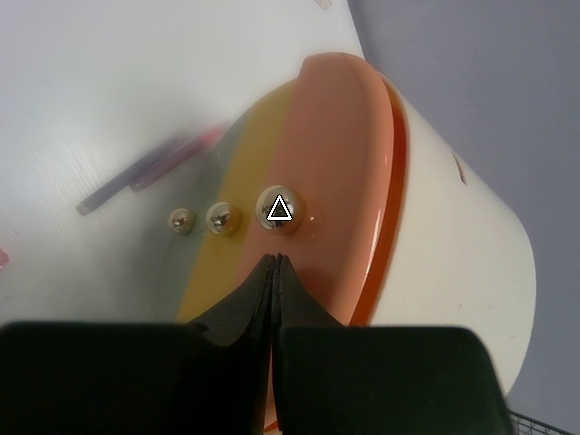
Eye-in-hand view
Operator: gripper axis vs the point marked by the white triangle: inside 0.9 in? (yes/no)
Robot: Yes
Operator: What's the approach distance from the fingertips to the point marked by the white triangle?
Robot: About 0.9 in
